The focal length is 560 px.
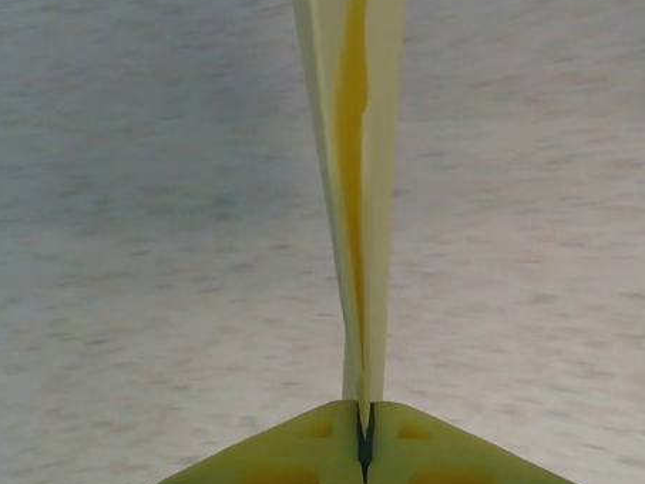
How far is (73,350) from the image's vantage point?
0.231 meters

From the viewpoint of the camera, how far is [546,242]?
223mm

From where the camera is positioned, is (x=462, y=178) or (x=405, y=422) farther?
(x=462, y=178)

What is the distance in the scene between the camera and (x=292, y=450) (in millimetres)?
74

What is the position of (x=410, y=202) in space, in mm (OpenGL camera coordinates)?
(37, 16, -227)

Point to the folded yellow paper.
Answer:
(358, 144)

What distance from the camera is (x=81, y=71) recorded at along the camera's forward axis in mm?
239

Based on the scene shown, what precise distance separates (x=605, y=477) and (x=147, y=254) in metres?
0.206

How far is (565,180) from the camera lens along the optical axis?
0.735ft

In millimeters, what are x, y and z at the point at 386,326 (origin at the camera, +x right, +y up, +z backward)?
(26, -34, -224)

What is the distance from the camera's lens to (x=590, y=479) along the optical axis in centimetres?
21.5

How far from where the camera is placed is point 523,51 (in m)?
0.229

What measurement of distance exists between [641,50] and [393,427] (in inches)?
8.73

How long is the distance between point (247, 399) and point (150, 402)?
39mm

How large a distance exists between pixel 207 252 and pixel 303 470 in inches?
6.57

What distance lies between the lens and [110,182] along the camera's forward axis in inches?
9.26

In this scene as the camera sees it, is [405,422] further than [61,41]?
No
